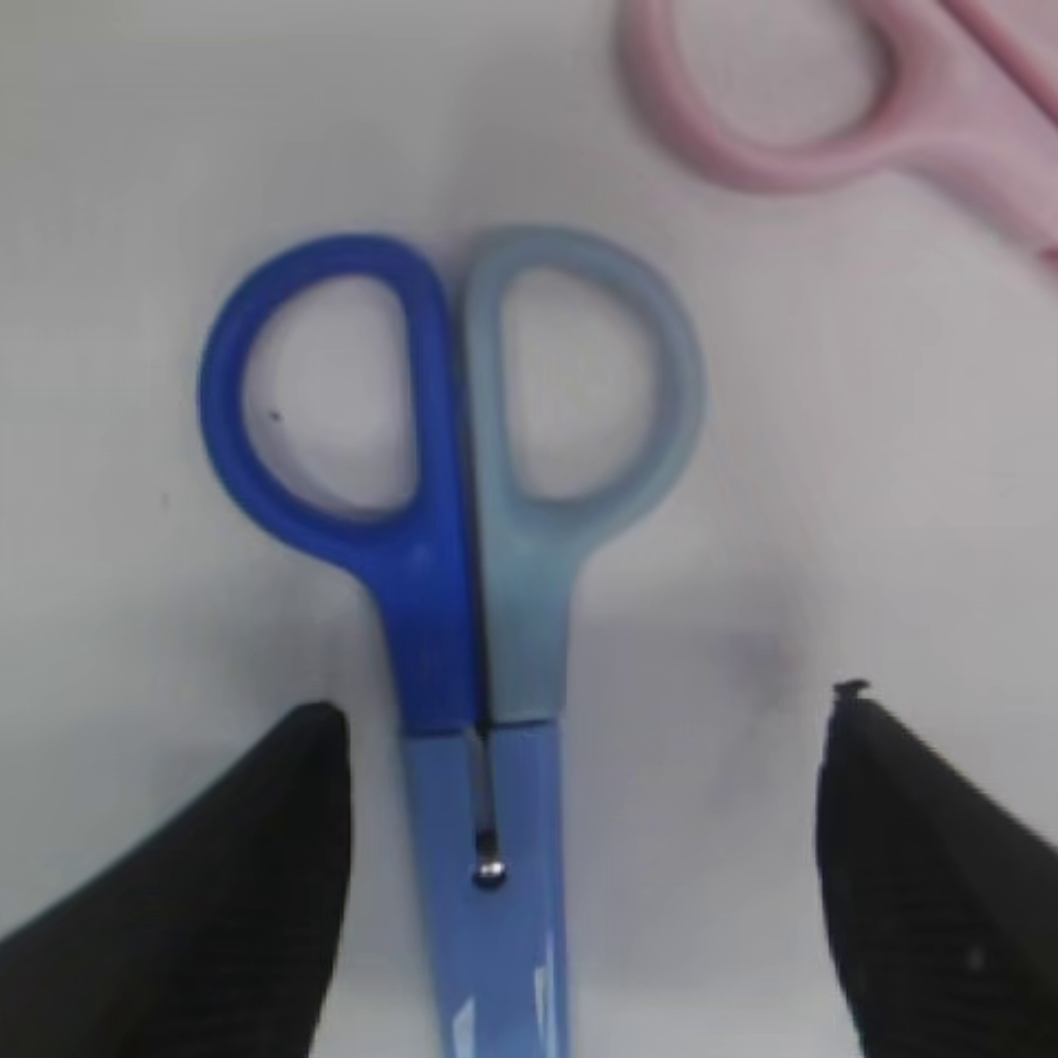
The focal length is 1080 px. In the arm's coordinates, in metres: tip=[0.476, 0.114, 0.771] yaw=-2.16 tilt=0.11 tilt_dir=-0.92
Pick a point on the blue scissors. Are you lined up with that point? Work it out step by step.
Blue scissors: pixel (468, 598)
Where the gripper would land: (583, 738)
Error right in the picture ≈ -0.013 m
Error up in the picture ≈ 0.019 m
Picture right, in the arm's axes = (cos(yaw), sin(yaw)) = (cos(-2.16), sin(-2.16)) = (-0.556, -0.831)
Picture up, in the arm's axes = (-sin(yaw), cos(yaw)) = (0.831, -0.556)
Move = error right · picture right + error up · picture up = -0.013 · (-0.556, -0.831) + 0.019 · (0.831, -0.556) = (0.023, 0.000) m
Goal = tip + move = (0.476, 0.114) + (0.023, 0.000) = (0.499, 0.114) m
Length of the move = √(0.023² + 0.000²) = 0.023 m
Lined up (within 0.02 m)? 0.023 ≥ 0.02, so no
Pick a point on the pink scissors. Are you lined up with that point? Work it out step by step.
Pink scissors: pixel (1008, 113)
Where the gripper would land: (583, 738)
Error right in the picture ≈ 0.042 m
Error up in the picture ≈ 0.070 m
Picture right, in the arm's axes = (cos(yaw), sin(yaw)) = (cos(-2.16), sin(-2.16)) = (-0.556, -0.831)
Picture up, in the arm's axes = (-sin(yaw), cos(yaw)) = (0.831, -0.556)
Move = error right · picture right + error up · picture up = 0.042 · (-0.556, -0.831) + 0.070 · (0.831, -0.556) = (0.035, -0.074) m
Goal = tip + move = (0.476, 0.114) + (0.035, -0.074) = (0.511, 0.040) m
Length of the move = √(0.035² + (-0.074)²) = 0.082 m
Lined up (within 0.02 m)? 0.082 ≥ 0.02, so no
